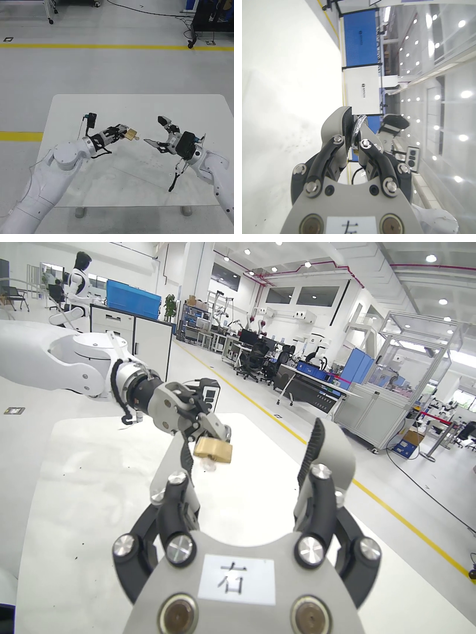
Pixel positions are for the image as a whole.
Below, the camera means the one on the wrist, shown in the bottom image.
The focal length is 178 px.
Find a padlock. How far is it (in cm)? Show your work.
Pixel: (213, 450)
Endpoints: (211, 460), (217, 438)
Size in pixels = √((217 - 211)² + (460 - 438)²) = 23 px
Physical size ≈ 2.7 cm
Depth = focal length × physical size / size in pixels = 178 × 2.7 / 23 = 20.9 cm
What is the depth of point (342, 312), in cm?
557.9
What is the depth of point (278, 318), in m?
7.055
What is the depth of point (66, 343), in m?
0.243
